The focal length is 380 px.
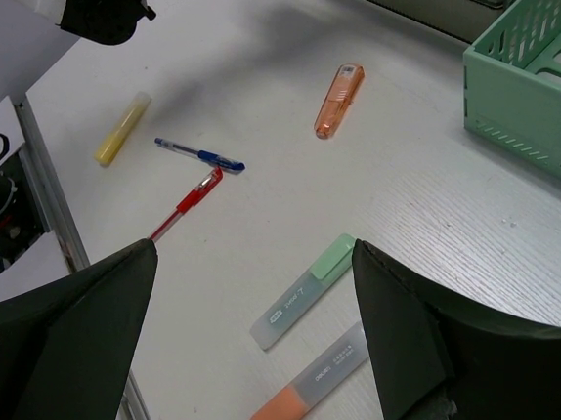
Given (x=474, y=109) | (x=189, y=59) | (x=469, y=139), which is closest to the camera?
(x=474, y=109)

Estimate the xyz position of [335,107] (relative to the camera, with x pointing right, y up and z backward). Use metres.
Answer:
(0.055, 0.103, -0.385)

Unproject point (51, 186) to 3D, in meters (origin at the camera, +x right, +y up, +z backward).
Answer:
(-0.341, 0.036, -0.555)

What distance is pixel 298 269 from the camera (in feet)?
1.121

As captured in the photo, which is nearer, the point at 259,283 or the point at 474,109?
the point at 474,109

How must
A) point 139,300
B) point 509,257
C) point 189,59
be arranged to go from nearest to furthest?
point 139,300 < point 509,257 < point 189,59

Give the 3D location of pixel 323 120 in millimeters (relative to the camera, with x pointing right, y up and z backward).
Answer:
(43, 90, -387)

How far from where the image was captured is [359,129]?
0.376 meters

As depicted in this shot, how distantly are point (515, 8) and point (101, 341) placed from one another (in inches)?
12.36

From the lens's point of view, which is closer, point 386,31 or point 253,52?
point 386,31

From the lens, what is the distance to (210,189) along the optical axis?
0.421m

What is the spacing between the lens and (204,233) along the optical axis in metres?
0.401

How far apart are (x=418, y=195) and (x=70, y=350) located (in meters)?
0.294

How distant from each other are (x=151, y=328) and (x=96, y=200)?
210mm

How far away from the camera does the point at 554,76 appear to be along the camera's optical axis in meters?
0.316

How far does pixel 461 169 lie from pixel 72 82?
650 mm

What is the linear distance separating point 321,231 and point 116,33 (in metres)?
0.285

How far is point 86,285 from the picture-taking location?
0.311ft

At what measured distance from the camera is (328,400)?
0.941 feet

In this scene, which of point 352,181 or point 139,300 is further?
point 352,181

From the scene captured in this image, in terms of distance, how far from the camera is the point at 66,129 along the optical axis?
1.978 ft

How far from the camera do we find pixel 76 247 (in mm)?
475

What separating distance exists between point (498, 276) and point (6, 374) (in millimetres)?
295
